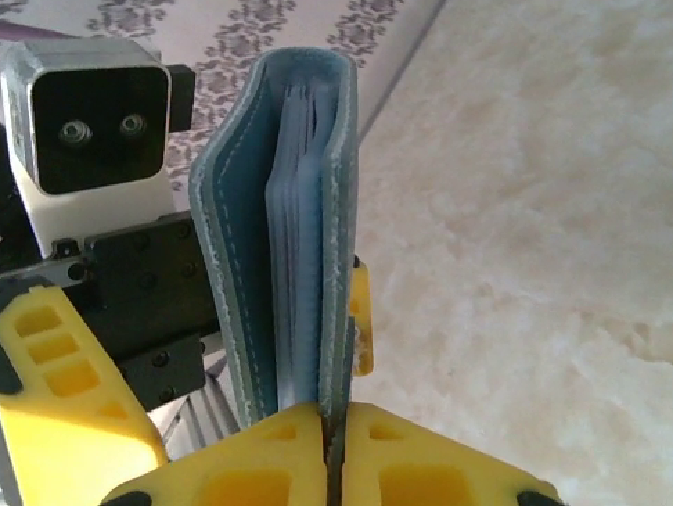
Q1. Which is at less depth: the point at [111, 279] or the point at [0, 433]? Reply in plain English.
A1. The point at [0, 433] is nearer.

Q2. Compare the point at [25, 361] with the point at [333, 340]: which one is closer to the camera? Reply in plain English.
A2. The closer one is the point at [333, 340].

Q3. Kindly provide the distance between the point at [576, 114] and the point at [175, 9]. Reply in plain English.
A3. That's roughly 518 mm.

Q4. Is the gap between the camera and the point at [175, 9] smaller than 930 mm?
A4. yes

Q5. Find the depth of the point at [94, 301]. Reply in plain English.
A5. The point at [94, 301] sits about 191 mm away.

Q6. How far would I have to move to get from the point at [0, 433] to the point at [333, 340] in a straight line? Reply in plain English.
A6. Roughly 91 mm in a straight line.

